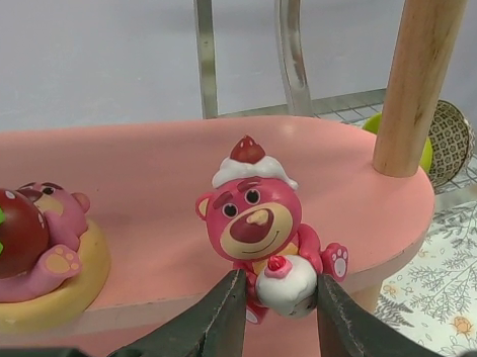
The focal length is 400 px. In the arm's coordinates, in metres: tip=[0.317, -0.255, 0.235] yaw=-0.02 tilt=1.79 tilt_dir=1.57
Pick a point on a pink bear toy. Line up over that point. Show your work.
Pink bear toy: pixel (250, 214)
Where the gripper would land: (281, 282)
Error right in the image ≈ -0.012 m
Error up in the image ≈ 0.008 m
Image right, in the arm's axes = (cos(yaw), sin(yaw)) = (cos(-0.02), sin(-0.02)) = (1.000, -0.020)
Image up, in the arm's axes = (-sin(yaw), cos(yaw)) = (0.020, 1.000)
Move = error right × image right + error up × image up = -0.012 × (1.000, -0.020) + 0.008 × (0.020, 1.000) = (-0.012, 0.008) m
Goal = tip + move = (0.317, -0.255) + (-0.012, 0.008) = (0.305, -0.247) m
Distance to move = √((-0.012)² + 0.008²) = 0.014 m
Lined up already (within 0.02 m)? 0.014 < 0.02, so yes
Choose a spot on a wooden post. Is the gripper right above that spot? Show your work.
Wooden post: pixel (432, 10)
Where the gripper would land: (281, 282)
Error right in the image ≈ 0.068 m
Error up in the image ≈ 0.110 m
Image right, in the arm's axes = (cos(yaw), sin(yaw)) = (cos(-0.02), sin(-0.02)) = (1.000, -0.020)
Image up, in the arm's axes = (-sin(yaw), cos(yaw)) = (0.020, 1.000)
Move = error right × image right + error up × image up = 0.068 × (1.000, -0.020) + 0.110 × (0.020, 1.000) = (0.070, 0.109) m
Goal = tip + move = (0.317, -0.255) + (0.070, 0.109) = (0.387, -0.146) m
Distance to move = √(0.070² + 0.109²) = 0.130 m
Lined up (within 0.02 m)? 0.130 ≥ 0.02, so no
